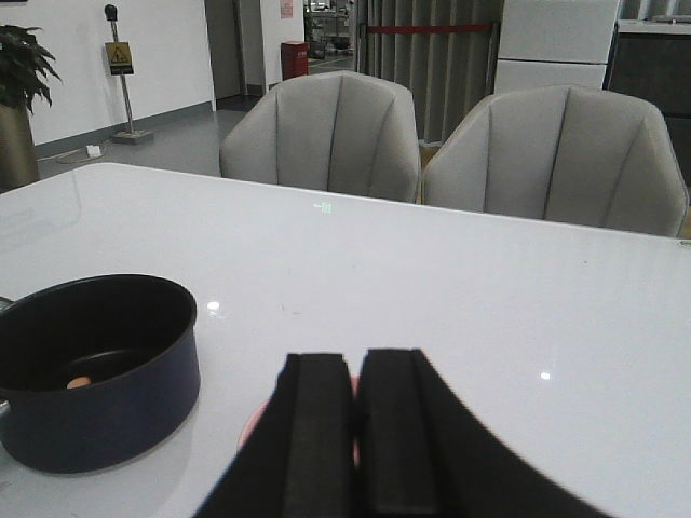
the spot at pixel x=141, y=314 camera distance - 52.4 centimeters
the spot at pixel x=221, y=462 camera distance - 41.7 centimeters
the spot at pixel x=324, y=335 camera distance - 57.2 centimeters
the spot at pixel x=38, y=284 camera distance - 67.6 centimeters
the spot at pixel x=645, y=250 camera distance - 75.2 centimeters
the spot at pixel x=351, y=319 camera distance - 59.8 centimeters
